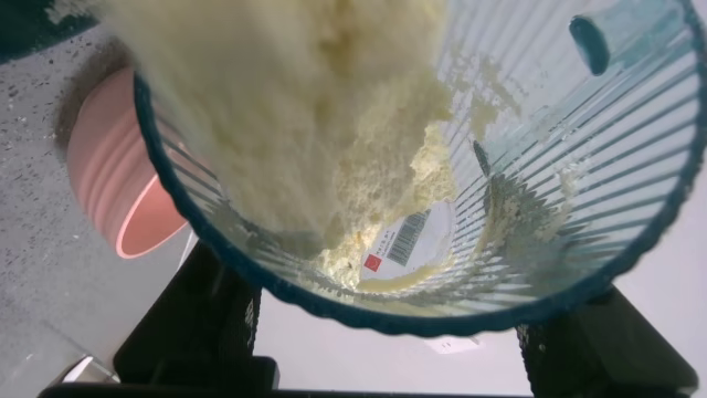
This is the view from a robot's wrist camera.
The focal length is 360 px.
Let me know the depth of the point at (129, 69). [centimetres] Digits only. 19.9
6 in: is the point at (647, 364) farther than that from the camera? No.
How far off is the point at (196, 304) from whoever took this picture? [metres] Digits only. 0.077
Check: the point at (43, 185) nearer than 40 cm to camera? Yes.
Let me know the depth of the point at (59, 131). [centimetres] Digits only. 20.9
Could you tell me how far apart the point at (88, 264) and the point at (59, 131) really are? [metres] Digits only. 0.237
